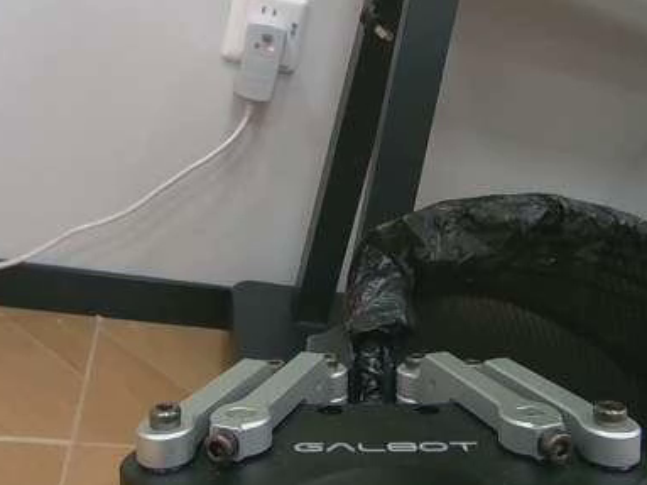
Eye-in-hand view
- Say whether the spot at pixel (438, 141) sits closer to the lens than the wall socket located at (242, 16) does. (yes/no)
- no
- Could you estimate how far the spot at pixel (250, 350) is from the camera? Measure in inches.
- 27.3in
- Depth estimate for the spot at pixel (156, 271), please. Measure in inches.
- 33.2in
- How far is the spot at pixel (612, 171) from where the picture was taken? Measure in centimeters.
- 90.0cm
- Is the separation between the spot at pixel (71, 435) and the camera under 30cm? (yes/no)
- no
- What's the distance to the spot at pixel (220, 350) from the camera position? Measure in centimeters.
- 84.0cm
